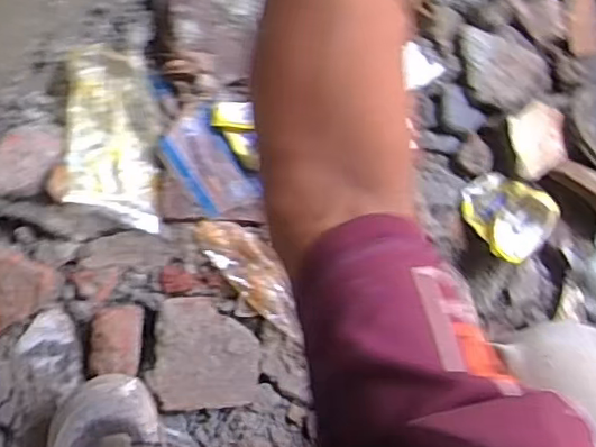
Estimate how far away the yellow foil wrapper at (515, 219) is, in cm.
73.1
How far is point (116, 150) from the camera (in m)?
0.631
